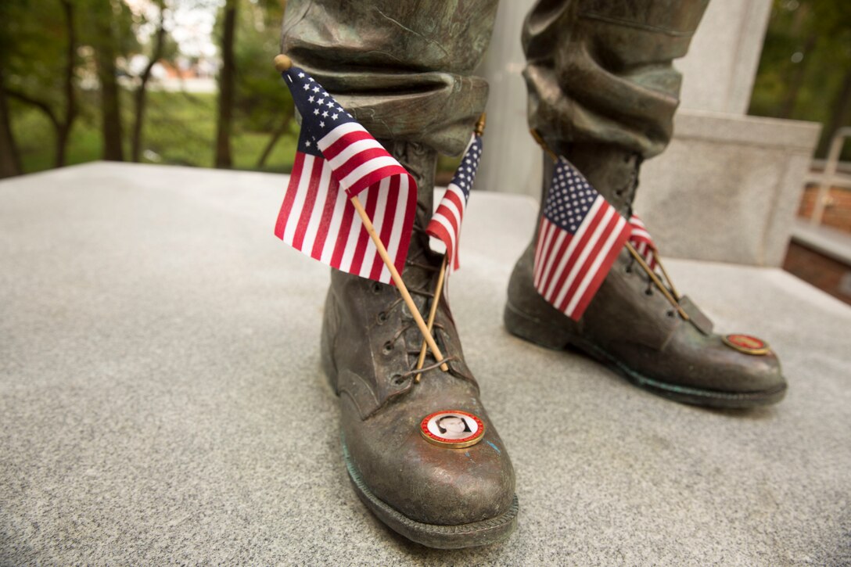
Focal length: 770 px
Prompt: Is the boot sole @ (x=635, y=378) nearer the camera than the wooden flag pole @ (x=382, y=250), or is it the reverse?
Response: Closer: the wooden flag pole

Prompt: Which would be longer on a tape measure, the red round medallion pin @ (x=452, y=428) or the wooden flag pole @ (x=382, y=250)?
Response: I think the wooden flag pole.

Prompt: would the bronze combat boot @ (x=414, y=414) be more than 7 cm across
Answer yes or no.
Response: Yes

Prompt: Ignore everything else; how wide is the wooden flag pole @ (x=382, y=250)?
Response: Somewhere near 0.4 cm.

